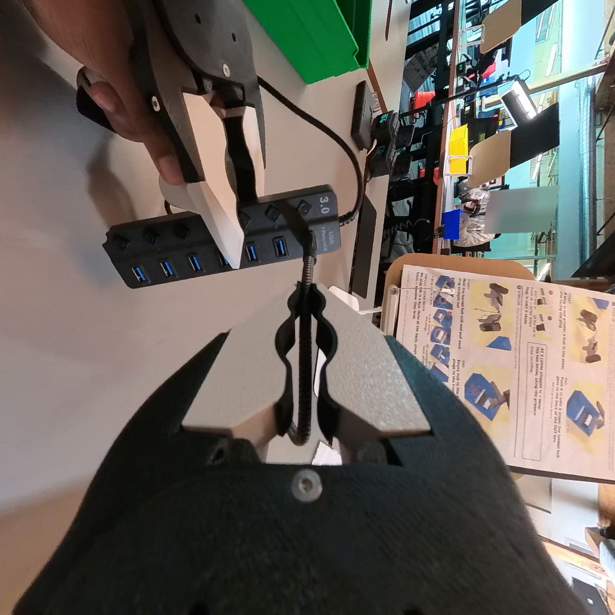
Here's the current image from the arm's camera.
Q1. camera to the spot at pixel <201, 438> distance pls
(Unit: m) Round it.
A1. 0.06

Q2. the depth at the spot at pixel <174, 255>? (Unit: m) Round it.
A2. 0.19

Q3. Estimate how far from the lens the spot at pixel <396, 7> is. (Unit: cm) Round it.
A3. 76

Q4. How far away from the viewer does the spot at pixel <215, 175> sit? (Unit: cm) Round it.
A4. 16

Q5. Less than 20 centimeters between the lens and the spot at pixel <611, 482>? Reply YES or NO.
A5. NO

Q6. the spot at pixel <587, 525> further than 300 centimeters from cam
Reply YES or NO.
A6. YES

